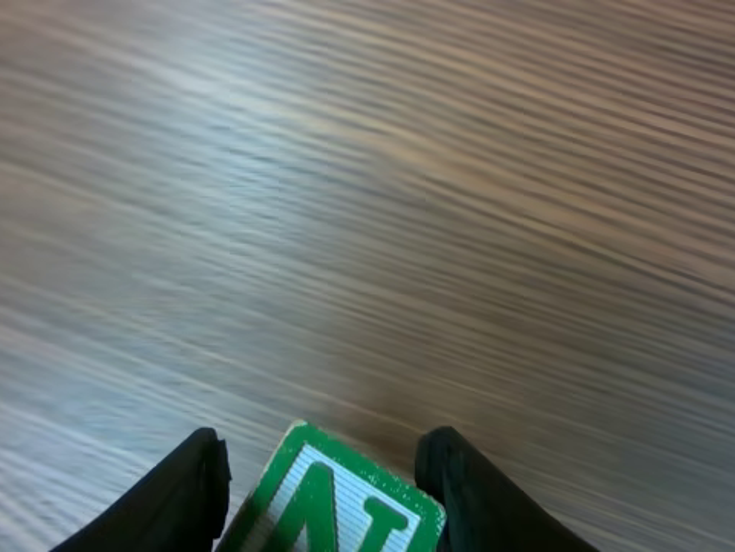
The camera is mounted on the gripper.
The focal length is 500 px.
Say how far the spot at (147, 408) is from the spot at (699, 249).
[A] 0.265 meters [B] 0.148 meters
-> [B] 0.148 meters
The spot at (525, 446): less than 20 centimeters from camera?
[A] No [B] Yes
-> [B] Yes
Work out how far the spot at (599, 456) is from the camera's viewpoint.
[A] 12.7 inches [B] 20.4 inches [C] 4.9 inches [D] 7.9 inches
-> [C] 4.9 inches
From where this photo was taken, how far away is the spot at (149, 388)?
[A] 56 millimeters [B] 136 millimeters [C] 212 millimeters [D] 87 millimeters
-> [B] 136 millimeters
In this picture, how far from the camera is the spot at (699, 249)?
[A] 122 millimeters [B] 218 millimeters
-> [A] 122 millimeters
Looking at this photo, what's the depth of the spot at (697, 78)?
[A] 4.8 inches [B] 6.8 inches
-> [A] 4.8 inches
